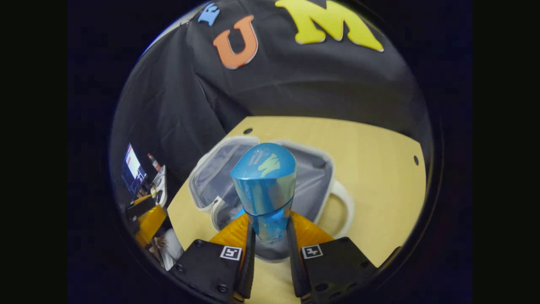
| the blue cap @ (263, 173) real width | 3.9 cm |
